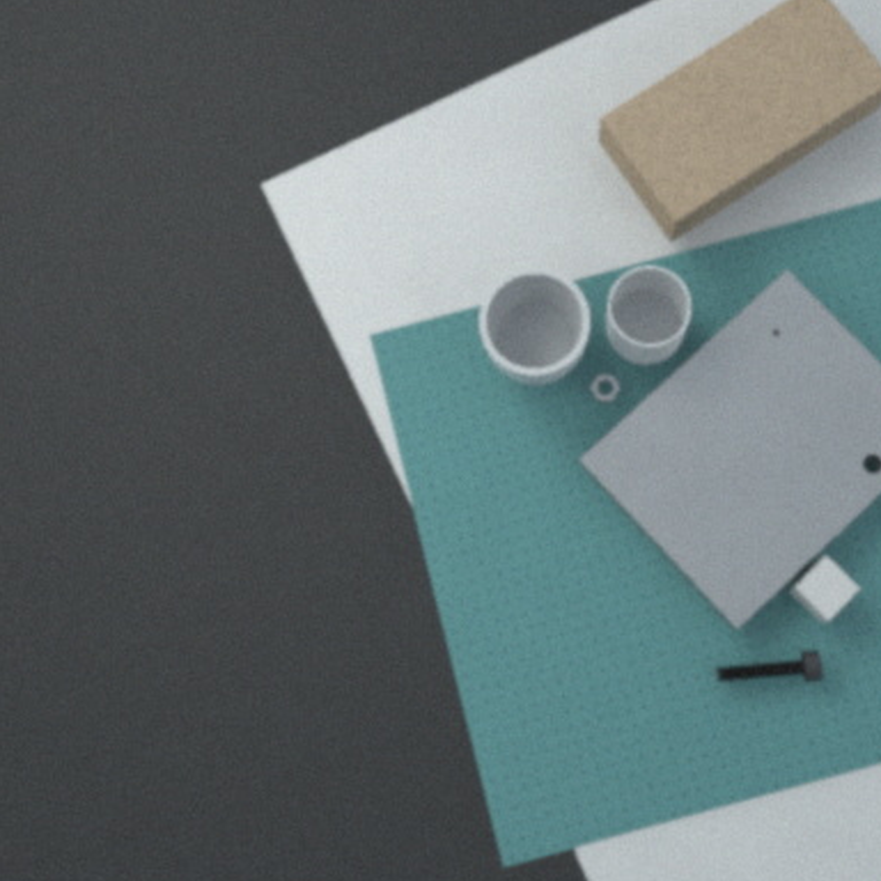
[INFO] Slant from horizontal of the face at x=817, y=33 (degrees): 0 degrees
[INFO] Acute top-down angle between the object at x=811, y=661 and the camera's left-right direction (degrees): 5 degrees
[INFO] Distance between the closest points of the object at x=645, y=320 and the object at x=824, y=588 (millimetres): 159 mm
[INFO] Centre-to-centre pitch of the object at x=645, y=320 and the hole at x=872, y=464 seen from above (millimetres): 167 mm
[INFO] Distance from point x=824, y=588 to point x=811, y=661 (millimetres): 45 mm
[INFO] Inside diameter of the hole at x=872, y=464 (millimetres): 13 mm
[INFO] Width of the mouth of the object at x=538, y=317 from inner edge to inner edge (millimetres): 60 mm
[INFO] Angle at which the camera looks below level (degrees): 80 degrees
